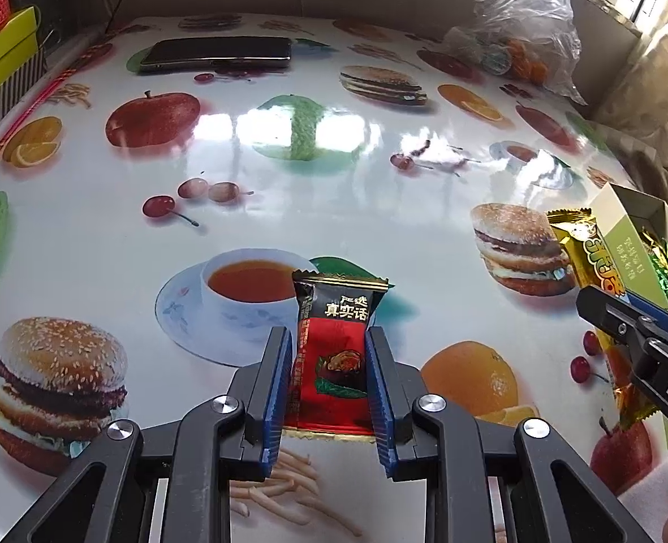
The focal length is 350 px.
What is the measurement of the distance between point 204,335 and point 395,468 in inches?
4.62

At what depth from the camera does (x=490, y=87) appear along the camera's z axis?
1.260ft

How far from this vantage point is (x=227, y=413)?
0.075m

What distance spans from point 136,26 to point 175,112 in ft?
0.954

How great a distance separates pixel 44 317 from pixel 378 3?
592 mm

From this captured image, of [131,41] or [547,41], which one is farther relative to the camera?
[547,41]

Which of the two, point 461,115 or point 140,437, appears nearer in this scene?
point 140,437

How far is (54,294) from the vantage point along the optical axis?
0.147 metres

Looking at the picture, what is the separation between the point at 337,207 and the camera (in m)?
0.214

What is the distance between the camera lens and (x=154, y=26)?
351mm

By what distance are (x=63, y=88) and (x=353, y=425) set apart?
0.410 m

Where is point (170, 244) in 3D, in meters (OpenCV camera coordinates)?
(-0.092, -0.015, 0.180)

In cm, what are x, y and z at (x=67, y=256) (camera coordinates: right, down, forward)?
(-15.7, -0.6, 16.1)

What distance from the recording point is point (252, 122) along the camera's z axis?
9.79 inches

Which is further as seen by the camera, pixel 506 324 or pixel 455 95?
pixel 455 95

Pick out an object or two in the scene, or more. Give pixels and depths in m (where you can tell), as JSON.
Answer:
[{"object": "food-print table", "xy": [100, 232], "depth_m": 0.174}, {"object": "box", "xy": [626, 221]}, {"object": "dark phone", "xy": [219, 54], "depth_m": 0.297}, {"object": "clear plastic bag", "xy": [524, 34]}]

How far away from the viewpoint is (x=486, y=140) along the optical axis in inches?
11.69

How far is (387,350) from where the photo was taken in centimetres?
10.5
